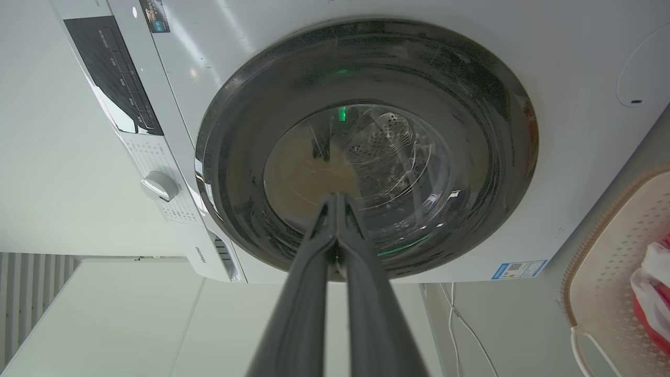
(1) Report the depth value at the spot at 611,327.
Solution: About 37.8 cm.
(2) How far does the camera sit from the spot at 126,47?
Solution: About 33.8 cm.
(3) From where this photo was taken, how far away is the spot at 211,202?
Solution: About 41.0 cm.
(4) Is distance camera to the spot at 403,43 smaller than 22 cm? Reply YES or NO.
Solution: NO.
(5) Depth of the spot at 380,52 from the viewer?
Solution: About 27.4 cm.
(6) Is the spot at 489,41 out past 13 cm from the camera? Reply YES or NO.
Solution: YES.
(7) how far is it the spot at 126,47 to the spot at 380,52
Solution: About 33.7 cm.
